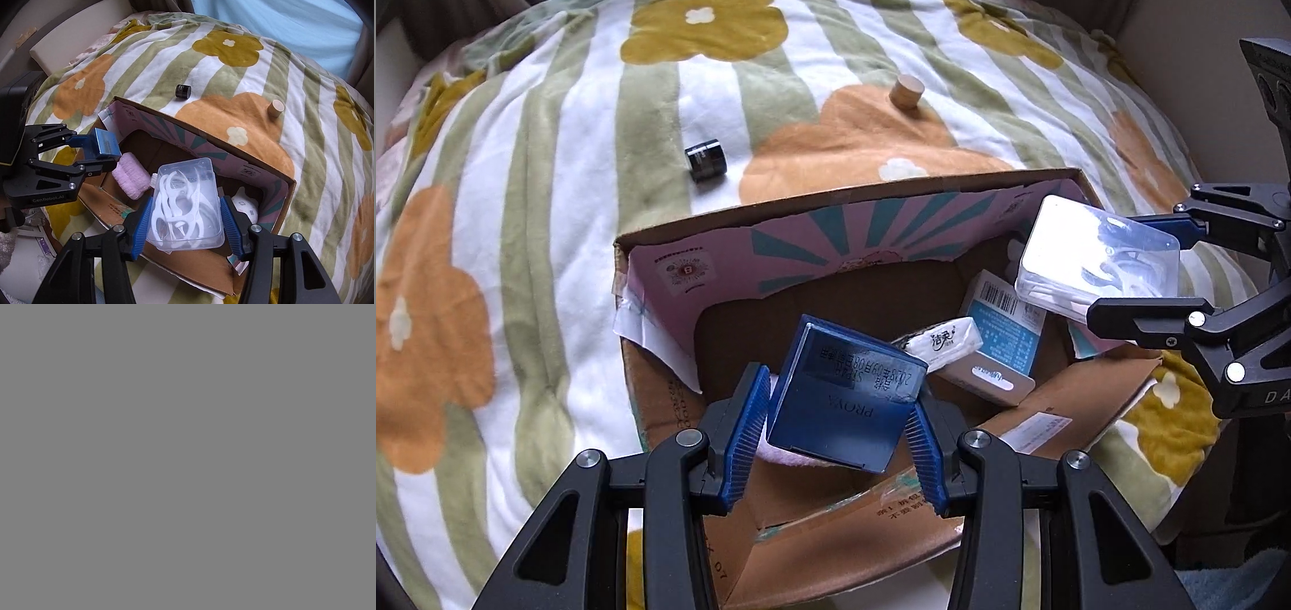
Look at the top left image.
The spot at pixel (65, 98) is at a depth of 36 cm.
The range from the camera to the open cardboard box @ (265, 166) is 16 cm.
Relative to the camera, the pink towel roll @ (131, 176) sits at a depth of 25 cm.
The depth at the spot at pixel (266, 82) is 34 cm.
Between the spot at pixel (184, 244) and the spot at pixel (231, 264), the lens is nearest to the spot at pixel (184, 244).
Checking the spot at pixel (192, 271) against the spot at pixel (175, 241), the farther from the camera turns out to be the spot at pixel (192, 271).
Between the open cardboard box @ (265, 166) and the pink towel roll @ (131, 176), the distance is 22 cm.
